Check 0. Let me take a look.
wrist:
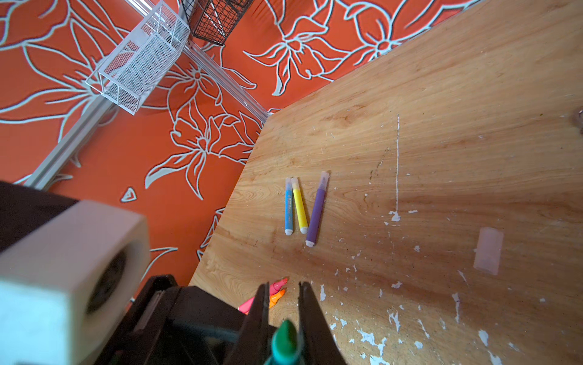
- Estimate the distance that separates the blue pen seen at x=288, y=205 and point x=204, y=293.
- Roughly 12.0 inches.
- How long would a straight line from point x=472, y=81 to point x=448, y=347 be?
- Roughly 11.9 inches in a straight line.
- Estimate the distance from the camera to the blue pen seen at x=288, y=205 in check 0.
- 16.7 inches, roughly.
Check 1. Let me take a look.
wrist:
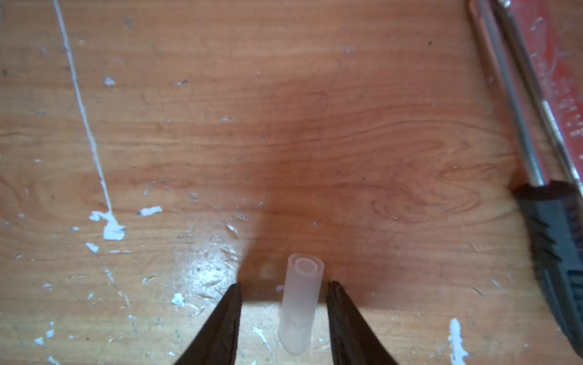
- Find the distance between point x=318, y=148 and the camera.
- 3.4 inches.
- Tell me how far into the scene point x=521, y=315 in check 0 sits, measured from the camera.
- Close to 6.2 inches.
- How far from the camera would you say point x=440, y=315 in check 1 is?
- Somewhere near 3.8 inches.
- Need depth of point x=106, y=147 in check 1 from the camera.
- The camera is 3.5 inches from point x=106, y=147 in check 1.
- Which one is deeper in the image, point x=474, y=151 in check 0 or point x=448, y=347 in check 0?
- Point x=474, y=151 in check 0 is the more distant one.
